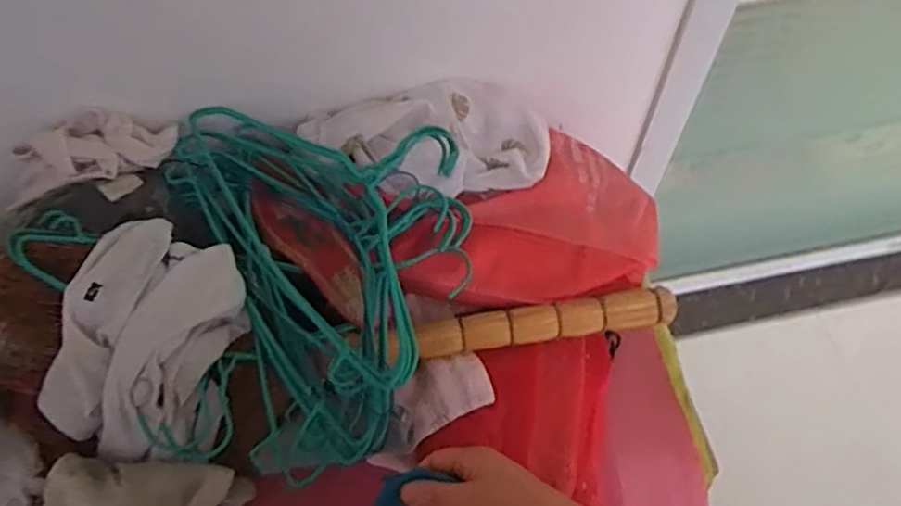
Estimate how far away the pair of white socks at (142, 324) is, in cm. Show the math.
Opposite edges: (227, 245), (110, 458)
Real size ≈ 24.5 cm
Size in pixels = √((227 − 110)² + (458 − 245)²) = 243 px
Focal length ≈ 670 px
Distance from the camera = focal length × real size / size in pixels = 670 × 24.5 / 243 = 67.6 cm
